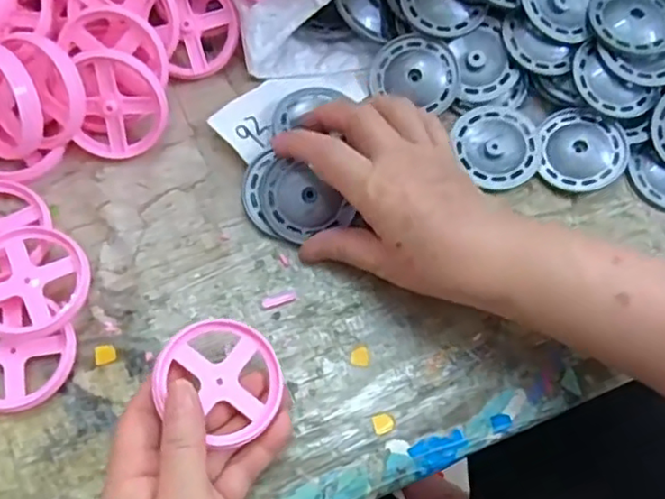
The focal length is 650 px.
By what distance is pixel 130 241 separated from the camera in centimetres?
38.7

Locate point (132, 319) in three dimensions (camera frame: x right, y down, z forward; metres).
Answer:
(-0.115, 0.041, 0.367)

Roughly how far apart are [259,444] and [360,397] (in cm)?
6.4

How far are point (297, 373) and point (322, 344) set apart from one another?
2.2cm

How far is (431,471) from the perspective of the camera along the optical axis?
13.82 inches

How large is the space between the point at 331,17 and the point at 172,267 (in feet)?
0.653

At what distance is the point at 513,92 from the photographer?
17.09 inches

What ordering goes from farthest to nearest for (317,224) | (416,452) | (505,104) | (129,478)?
1. (505,104)
2. (317,224)
3. (416,452)
4. (129,478)

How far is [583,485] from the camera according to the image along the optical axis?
1.227ft

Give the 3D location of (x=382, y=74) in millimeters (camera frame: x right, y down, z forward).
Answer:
(33, -115, 431)

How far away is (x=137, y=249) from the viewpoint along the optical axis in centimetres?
38.5

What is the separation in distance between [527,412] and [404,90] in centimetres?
21.5

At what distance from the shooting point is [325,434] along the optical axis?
349 mm

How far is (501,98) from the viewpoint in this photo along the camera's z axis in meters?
0.430

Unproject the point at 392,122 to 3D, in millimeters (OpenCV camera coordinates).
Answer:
(33, -70, 360)

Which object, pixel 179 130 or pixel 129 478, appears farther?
pixel 179 130

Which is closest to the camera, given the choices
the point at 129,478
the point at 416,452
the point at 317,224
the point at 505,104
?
the point at 129,478

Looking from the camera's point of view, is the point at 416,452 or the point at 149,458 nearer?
the point at 149,458

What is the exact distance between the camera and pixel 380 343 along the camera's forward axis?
371 millimetres

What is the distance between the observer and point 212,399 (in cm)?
32.1

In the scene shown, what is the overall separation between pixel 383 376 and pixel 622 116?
22.6 centimetres
